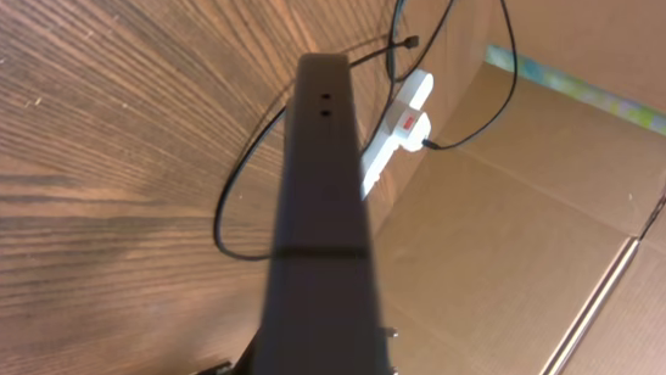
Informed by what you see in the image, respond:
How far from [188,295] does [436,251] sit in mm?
647

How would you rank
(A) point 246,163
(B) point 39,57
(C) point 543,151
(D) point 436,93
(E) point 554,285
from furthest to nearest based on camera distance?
(C) point 543,151 → (E) point 554,285 → (D) point 436,93 → (A) point 246,163 → (B) point 39,57

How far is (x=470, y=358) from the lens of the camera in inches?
32.71

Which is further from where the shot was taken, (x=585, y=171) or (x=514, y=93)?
(x=514, y=93)

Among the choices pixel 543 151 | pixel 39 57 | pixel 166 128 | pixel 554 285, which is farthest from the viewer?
pixel 543 151

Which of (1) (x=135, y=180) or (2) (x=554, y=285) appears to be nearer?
(1) (x=135, y=180)

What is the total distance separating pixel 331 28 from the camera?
331mm

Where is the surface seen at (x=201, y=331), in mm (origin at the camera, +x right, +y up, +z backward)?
(-142, -156, -420)

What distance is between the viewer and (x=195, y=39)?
221 mm

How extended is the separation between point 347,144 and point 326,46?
280 millimetres

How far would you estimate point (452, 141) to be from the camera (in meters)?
0.926

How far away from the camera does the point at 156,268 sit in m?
0.299

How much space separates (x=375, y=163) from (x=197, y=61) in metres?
0.351

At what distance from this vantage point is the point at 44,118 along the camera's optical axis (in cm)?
17.4

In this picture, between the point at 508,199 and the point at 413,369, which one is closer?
the point at 413,369

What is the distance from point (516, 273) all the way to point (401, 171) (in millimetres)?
326

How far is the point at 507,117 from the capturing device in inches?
35.63

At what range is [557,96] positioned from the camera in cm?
88.4

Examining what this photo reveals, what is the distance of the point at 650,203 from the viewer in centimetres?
79.8

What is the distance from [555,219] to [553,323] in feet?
0.683

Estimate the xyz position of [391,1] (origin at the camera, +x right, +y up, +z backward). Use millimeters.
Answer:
(58, 186, -397)

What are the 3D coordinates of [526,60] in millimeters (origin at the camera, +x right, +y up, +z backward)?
(419, 276, -872)

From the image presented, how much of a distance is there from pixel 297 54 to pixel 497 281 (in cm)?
71.9
